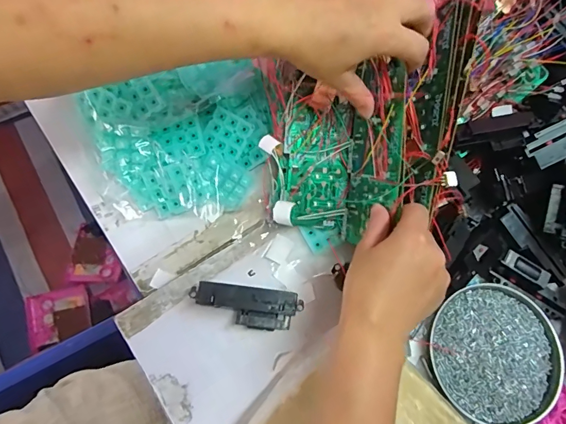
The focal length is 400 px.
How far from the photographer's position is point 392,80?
363mm

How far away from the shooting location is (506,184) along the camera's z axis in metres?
0.403

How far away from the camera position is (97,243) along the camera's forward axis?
1.095 metres

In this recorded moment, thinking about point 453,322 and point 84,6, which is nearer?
point 84,6

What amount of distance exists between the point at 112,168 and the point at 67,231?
793mm

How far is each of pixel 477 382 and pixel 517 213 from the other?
0.607 feet

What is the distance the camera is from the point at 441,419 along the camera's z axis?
1.192ft

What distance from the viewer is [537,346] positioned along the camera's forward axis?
0.399m

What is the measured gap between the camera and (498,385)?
0.388 m

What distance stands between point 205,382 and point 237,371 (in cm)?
3.2

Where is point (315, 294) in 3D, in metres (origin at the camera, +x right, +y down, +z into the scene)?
(0.034, 0.086, 0.420)

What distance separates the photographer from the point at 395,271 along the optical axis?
0.997ft

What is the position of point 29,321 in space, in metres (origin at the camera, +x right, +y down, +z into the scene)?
(-0.615, 0.267, 1.024)

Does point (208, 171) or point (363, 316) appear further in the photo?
point (208, 171)

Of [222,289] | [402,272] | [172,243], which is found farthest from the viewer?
[172,243]

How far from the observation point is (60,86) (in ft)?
0.903

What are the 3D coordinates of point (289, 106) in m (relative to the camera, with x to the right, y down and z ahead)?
(0.007, -0.106, 0.405)

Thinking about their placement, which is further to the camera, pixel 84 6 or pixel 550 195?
pixel 550 195

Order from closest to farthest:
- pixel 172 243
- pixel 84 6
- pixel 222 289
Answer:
pixel 84 6
pixel 222 289
pixel 172 243

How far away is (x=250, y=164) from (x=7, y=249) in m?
0.929

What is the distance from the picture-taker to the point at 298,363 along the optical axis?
0.383 m

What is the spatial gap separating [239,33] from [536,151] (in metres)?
0.320

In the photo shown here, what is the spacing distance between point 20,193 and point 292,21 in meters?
1.114
